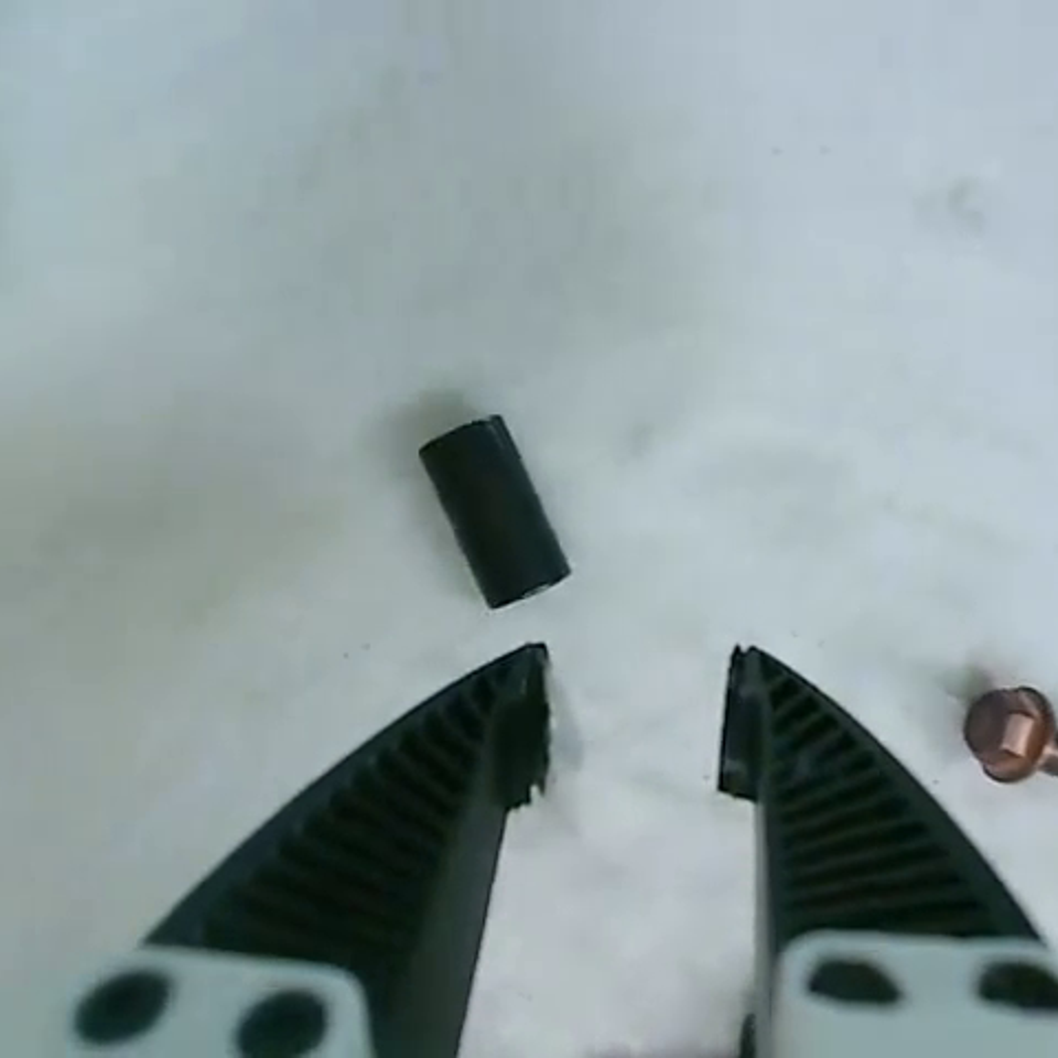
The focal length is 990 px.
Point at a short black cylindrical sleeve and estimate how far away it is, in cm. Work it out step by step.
Location: (492, 510)
Edge pixels: (457, 429), (532, 593)
Size in the image = √((532 − 457)² + (593 − 429)²) = 180 px
True size ≈ 3.3 cm
Depth = focal length × true size / size in the image = 990 × 3.3 / 180 = 18.1 cm
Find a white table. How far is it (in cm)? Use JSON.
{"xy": [882, 263], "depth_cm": 20.7}
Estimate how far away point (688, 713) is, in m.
0.198
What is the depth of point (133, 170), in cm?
18.7
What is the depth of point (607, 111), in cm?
20.0
